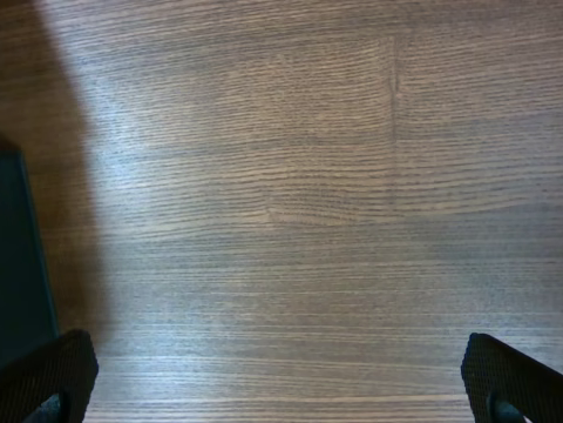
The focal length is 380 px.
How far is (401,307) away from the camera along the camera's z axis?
236 mm

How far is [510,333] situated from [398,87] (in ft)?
0.534

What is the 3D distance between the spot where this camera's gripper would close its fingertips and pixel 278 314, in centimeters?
15.6

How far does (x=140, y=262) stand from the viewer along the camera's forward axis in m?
0.252

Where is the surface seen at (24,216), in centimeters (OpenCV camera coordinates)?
(-16.7, 0.3, 24.4)

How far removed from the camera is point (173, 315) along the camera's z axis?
0.257 meters

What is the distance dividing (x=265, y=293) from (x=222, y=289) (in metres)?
0.029

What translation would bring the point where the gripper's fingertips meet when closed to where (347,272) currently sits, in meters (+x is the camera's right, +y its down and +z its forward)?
(0.042, 0.003, 0.141)

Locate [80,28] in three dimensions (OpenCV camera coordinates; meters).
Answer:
(-0.120, -0.109, 0.225)

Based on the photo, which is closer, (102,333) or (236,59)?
(236,59)

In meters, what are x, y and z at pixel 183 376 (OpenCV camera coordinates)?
(-0.068, 0.115, 0.266)

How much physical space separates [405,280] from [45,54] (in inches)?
10.23

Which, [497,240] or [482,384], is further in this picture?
[497,240]

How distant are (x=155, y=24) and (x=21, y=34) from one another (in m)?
0.086

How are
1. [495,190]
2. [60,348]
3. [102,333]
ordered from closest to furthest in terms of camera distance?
[60,348]
[495,190]
[102,333]

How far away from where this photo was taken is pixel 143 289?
0.255 metres

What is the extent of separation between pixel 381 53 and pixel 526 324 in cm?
18.2

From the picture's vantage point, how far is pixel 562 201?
212mm

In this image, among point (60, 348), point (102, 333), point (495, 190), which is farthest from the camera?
point (102, 333)

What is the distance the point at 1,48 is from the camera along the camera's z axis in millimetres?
233

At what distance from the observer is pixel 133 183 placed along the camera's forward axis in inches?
9.48

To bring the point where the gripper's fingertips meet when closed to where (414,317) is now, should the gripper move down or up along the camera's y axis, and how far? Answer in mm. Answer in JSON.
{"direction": "down", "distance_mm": 32}

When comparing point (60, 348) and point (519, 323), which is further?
point (519, 323)

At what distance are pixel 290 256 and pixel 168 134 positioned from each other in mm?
106

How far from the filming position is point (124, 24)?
0.221 meters

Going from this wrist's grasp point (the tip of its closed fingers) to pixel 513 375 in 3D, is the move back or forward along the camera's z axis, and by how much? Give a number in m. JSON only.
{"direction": "back", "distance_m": 0.019}

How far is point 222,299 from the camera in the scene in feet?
0.819
